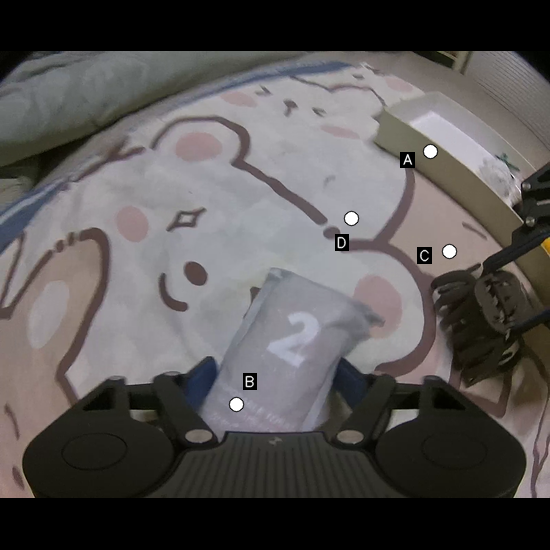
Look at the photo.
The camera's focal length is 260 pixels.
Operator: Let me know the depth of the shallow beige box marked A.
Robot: 205 mm
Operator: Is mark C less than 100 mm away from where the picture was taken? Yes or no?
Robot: No
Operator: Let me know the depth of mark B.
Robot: 116 mm
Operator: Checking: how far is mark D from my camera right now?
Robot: 204 mm
